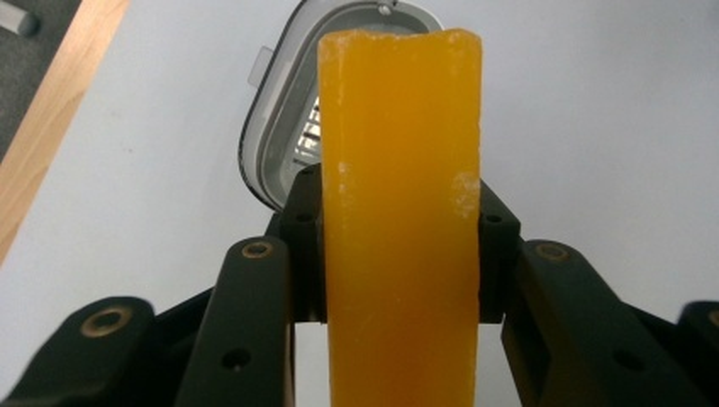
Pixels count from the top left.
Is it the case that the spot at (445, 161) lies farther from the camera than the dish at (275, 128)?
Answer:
No.
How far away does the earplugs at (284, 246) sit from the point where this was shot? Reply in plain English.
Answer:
I don't see the earplugs anywhere in the frame.
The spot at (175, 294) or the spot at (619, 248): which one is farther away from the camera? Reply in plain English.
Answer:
The spot at (175, 294).
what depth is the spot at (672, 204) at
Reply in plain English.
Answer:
I'd say 8.1 inches.
